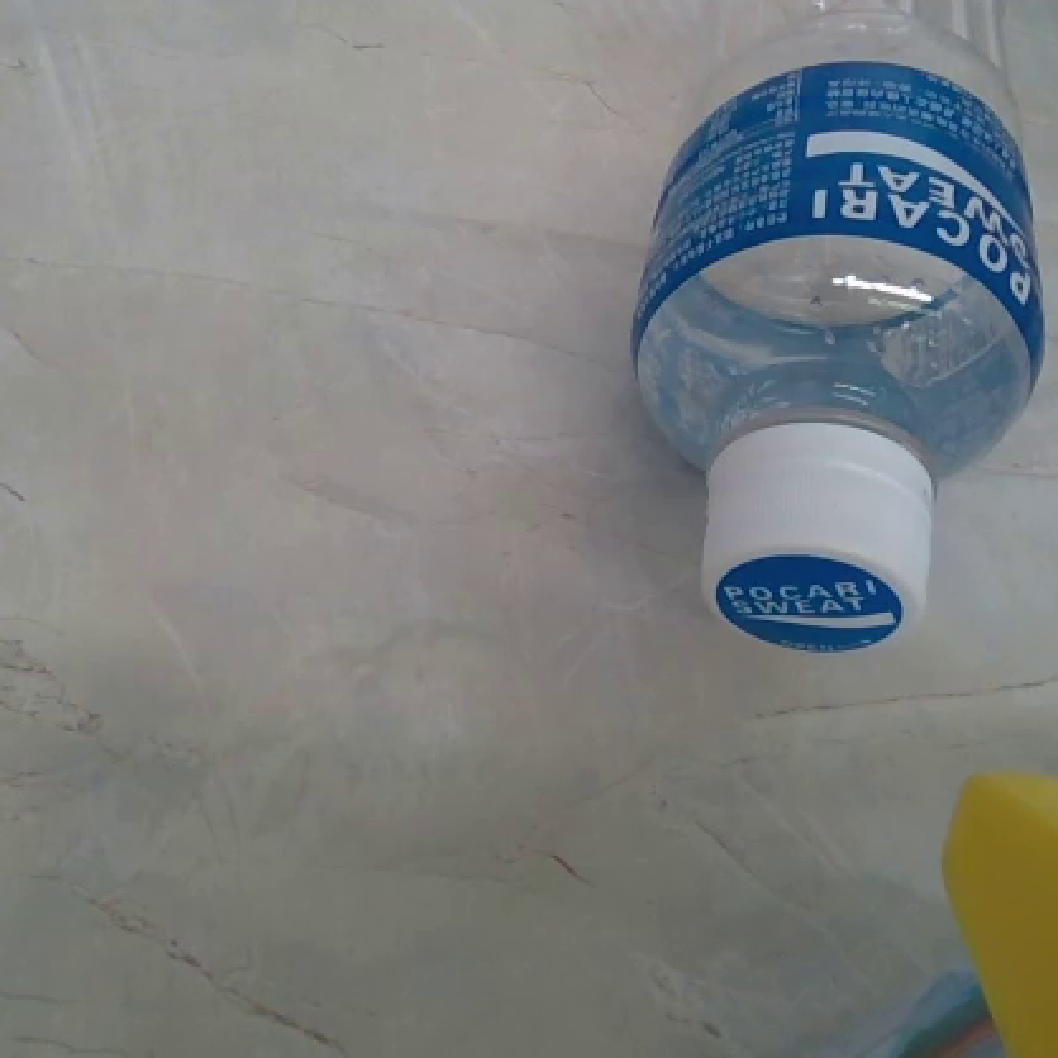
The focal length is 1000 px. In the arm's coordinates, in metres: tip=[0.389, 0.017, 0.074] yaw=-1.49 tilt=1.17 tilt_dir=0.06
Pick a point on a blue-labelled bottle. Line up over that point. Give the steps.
Blue-labelled bottle: pixel (836, 337)
Spot straight below the gripper: (431, 981)
Gap right in the picture ≈ 0.058 m
Gap up in the picture ≈ 0.074 m
Picture right, in the arm's axes = (cos(yaw), sin(yaw)) = (cos(-1.49), sin(-1.49)) = (0.081, -0.997)
Picture up, in the arm's axes = (-sin(yaw), cos(yaw)) = (0.997, 0.081)
Move = gap right * picture right + gap up * picture up = 0.058 * (0.081, -0.997) + 0.074 * (0.997, 0.081) = (0.078, -0.052) m
Target = tip + move = (0.389, 0.017) + (0.078, -0.052) = (0.467, -0.035) m
Distance to move = sqrt(0.078^2 + (-0.052)^2) = 0.094 m
Already lined up (within 0.02 m)? 0.094 >= 0.02, so no
